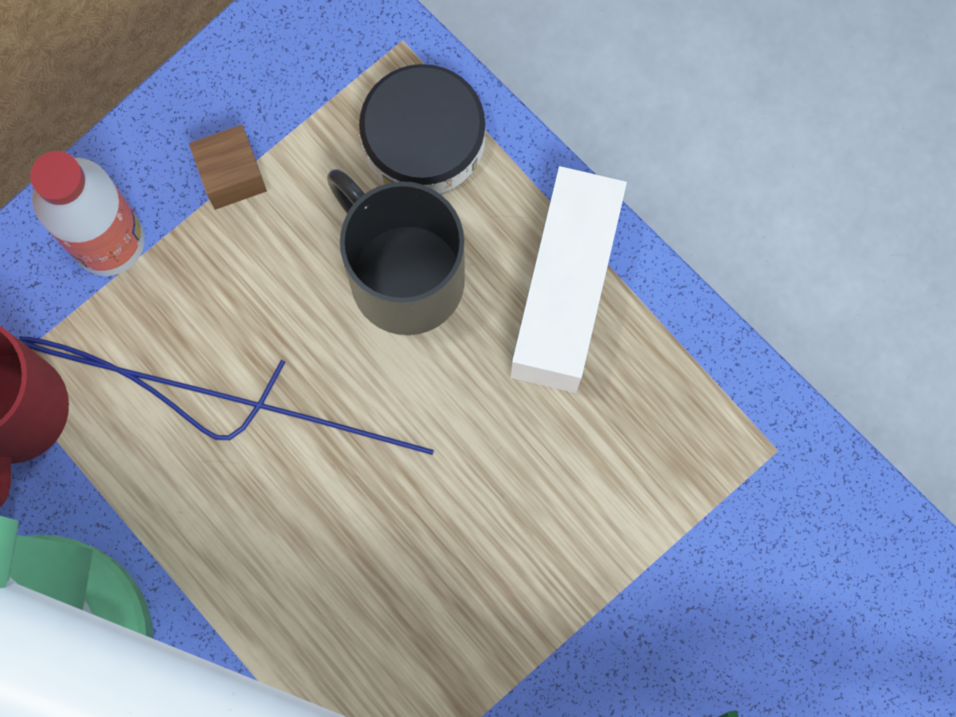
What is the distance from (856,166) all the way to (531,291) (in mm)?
845

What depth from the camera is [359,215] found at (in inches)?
43.88

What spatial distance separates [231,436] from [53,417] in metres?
0.116

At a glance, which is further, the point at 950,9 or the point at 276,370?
the point at 950,9

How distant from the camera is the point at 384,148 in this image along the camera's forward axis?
117.1 centimetres

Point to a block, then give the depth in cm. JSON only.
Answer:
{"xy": [568, 280], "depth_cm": 113.1}

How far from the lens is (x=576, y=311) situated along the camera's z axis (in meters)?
1.127

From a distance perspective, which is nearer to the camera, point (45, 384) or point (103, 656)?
point (103, 656)

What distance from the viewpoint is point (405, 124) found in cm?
117.4

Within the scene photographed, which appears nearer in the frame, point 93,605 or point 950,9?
point 93,605

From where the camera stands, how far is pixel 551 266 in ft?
3.715

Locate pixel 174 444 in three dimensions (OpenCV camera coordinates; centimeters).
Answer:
(-20.2, 5.8, 116.9)

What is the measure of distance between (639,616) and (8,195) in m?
0.758

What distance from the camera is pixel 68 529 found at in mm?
1158

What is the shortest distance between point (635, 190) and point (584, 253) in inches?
29.38

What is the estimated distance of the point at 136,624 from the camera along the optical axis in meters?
1.113

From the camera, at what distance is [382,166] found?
46.09 inches

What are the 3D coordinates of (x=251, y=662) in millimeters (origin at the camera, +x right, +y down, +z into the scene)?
(-148, 198, 1142)
